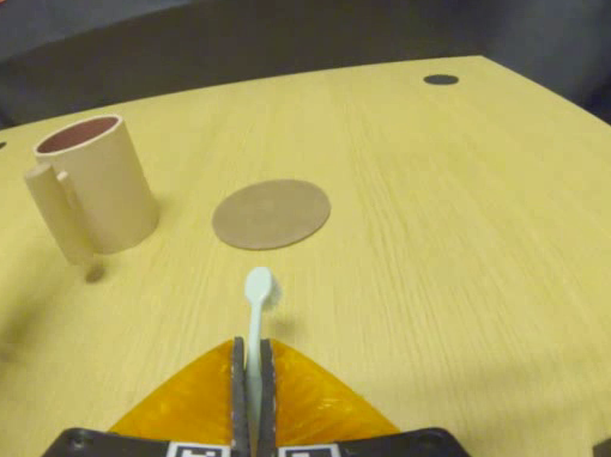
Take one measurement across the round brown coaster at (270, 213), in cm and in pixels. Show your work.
True size: about 9.3 cm
Edges: (212, 223), (331, 206)
Size in the image = sqrt((331 - 212)^2 + (223 - 206)^2) = 120 px
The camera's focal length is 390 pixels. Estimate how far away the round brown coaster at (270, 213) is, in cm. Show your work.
Depth = focal length * true size / size in the image = 390 * 9.3 / 120 = 30.2 cm
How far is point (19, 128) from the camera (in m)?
0.800
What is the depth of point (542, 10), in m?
0.493
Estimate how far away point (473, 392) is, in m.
0.126
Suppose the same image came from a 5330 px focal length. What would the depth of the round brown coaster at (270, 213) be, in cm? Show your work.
Depth = focal length * true size / size in the image = 5330 * 9.3 / 120 = 413.1 cm
